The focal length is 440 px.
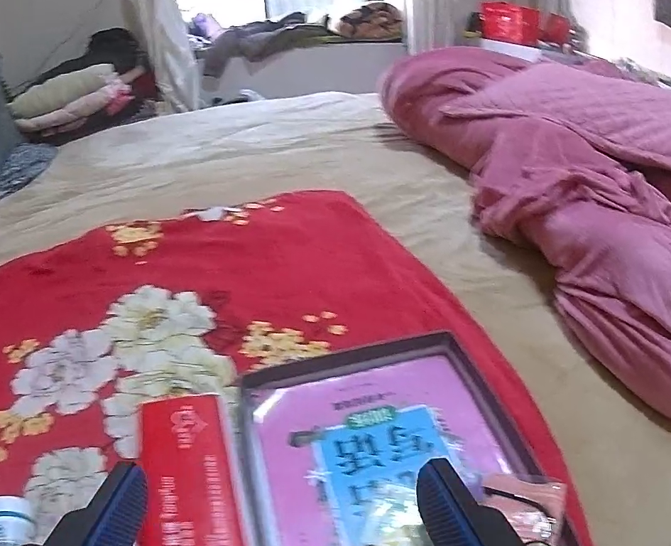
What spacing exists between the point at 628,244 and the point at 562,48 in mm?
2699

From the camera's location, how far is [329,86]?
2878 mm

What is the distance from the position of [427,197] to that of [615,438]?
57.7 centimetres

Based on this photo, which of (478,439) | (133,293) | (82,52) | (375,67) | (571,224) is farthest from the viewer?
(375,67)

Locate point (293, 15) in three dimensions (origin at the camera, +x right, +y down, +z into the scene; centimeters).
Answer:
(-24.2, -190.3, 278.4)

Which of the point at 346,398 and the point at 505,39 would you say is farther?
the point at 505,39

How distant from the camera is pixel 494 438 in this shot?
1.180 feet

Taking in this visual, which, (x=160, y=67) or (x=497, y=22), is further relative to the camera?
(x=497, y=22)

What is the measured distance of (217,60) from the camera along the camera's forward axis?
258.7cm

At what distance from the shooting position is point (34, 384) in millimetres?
434

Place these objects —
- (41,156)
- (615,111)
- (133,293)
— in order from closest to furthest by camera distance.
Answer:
(133,293) < (615,111) < (41,156)

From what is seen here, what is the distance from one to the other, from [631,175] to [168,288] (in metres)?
0.664

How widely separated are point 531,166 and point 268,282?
1.512 feet

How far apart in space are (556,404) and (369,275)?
0.295 meters

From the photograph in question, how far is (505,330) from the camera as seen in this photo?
49.6 centimetres

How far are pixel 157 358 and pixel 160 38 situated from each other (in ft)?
7.690

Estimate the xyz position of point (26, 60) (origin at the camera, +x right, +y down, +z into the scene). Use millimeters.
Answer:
(-1712, -1354, 1862)

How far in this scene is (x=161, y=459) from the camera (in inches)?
10.32

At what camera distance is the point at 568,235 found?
1.621 ft

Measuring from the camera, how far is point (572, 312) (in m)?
0.471

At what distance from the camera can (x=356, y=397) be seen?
40.8 centimetres

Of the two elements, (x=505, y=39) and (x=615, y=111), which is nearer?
(x=615, y=111)

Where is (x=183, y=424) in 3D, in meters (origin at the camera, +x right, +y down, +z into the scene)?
(-0.110, 0.109, 0.290)
